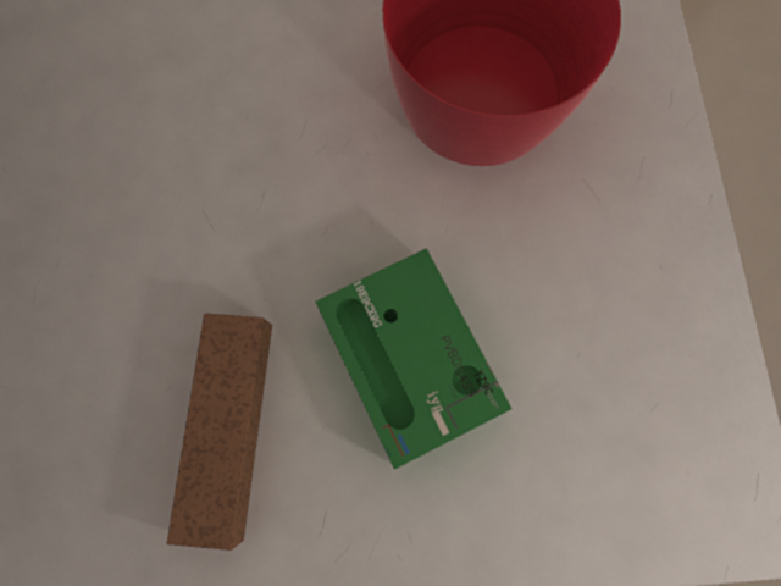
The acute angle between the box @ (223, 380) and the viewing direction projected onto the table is 8°.
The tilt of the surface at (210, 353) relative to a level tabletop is 0°.
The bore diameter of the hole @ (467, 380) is 24 millimeters.
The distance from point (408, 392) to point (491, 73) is 330 millimeters.
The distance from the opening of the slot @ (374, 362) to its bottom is 16 millimeters.
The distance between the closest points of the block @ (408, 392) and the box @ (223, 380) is 46 millimeters.
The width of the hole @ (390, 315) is 12 millimeters.
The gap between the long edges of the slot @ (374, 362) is 24 millimeters.
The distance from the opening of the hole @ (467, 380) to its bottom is 10 millimeters.
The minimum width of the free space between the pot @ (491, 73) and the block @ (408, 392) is 95 millimeters.
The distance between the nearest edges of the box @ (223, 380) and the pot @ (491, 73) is 216 millimeters.
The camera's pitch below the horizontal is 77°.
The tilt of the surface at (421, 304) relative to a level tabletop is 0°.
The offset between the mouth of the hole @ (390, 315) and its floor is 22 millimeters.
